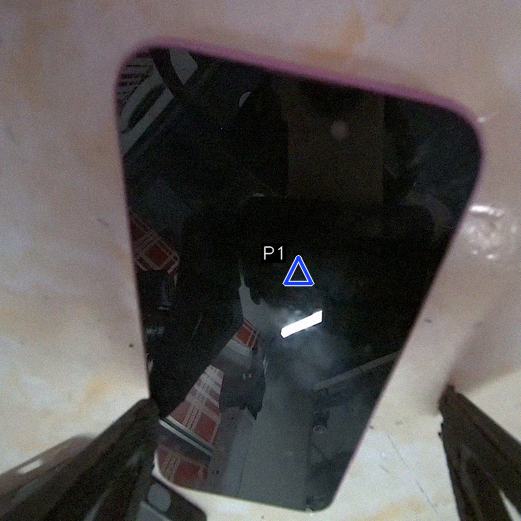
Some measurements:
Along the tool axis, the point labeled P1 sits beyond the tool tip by 9 millimetres.
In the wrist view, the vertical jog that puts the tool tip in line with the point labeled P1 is 47 millimetres up.
